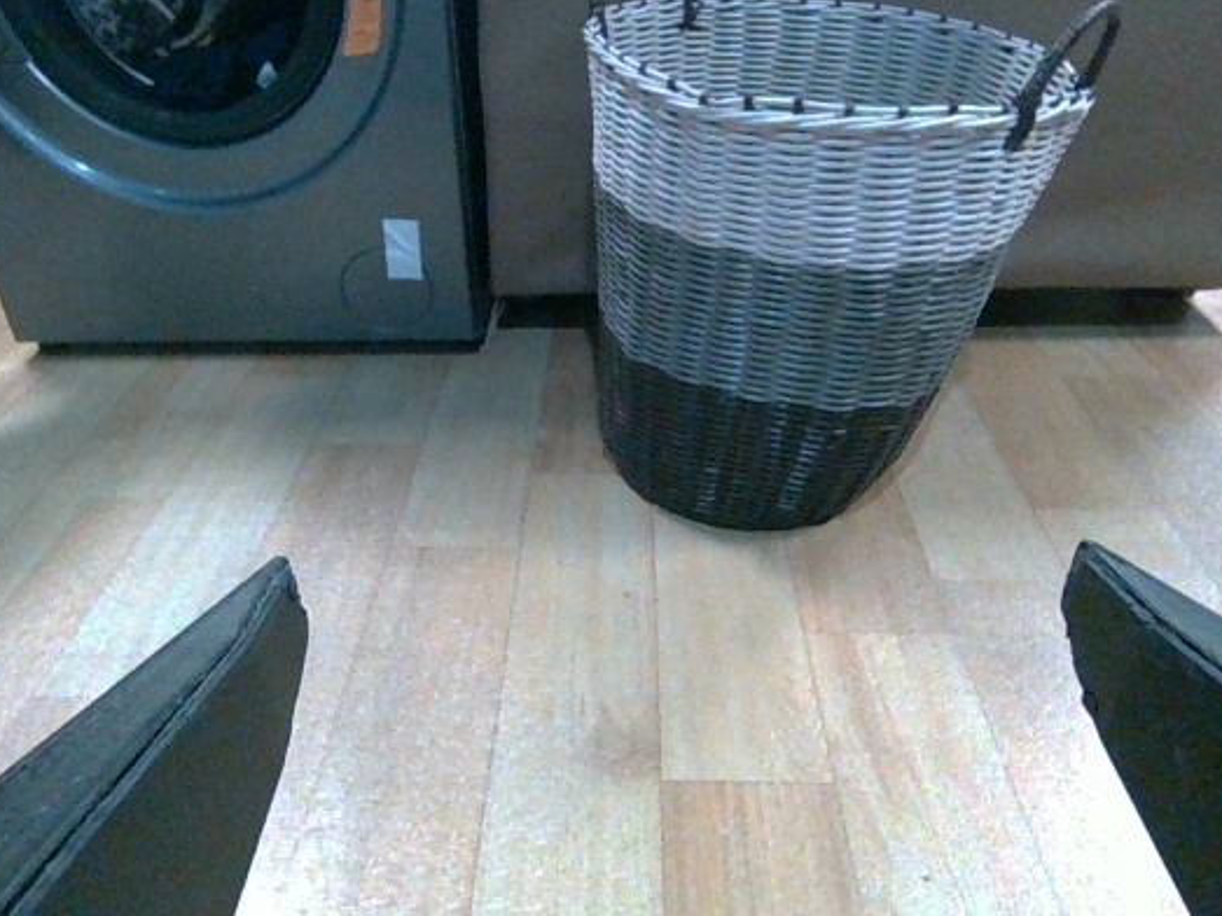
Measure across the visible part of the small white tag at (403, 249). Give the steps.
Physical span ≈ 7.0 cm
Edges: (401, 221), (406, 280)
Span in the image = √((406 - 401)² + (280 - 221)²) = 59 px
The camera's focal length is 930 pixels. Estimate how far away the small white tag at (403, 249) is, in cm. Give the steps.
Distance = focal length · physical span / span in the image = 930 · 7.0 / 59 = 110.3 cm
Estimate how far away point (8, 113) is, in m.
0.987
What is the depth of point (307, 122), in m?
0.996
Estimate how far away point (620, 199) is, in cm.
75.1
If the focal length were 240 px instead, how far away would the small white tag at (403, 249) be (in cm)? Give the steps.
Distance = focal length · physical span / span in the image = 240 · 7.0 / 59 = 28.5 cm
